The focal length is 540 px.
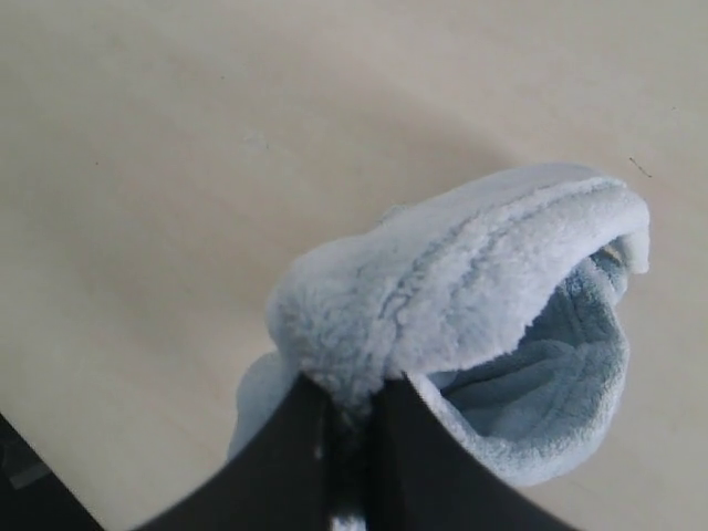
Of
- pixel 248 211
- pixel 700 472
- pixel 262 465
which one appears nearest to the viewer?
pixel 262 465

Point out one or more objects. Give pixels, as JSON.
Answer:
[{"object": "towel", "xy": [465, 288]}]

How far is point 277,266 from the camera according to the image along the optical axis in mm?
444

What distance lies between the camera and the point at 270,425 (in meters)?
0.085

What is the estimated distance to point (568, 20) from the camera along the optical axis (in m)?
0.486

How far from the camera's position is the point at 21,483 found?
41.9 cm

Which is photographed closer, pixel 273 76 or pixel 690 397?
pixel 690 397

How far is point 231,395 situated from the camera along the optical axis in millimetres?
416

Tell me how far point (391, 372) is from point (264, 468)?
3.5 centimetres

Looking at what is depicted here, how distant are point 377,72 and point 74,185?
0.289 metres

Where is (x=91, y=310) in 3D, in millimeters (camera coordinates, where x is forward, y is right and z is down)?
(450, -213, 54)

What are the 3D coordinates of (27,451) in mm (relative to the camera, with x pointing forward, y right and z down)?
(426, -252, 161)

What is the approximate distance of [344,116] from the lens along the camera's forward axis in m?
0.487

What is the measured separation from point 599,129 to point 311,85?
0.250m

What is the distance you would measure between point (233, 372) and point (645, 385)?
0.297m

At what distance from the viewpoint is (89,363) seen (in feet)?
1.432

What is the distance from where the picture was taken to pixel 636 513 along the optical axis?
36.0 centimetres
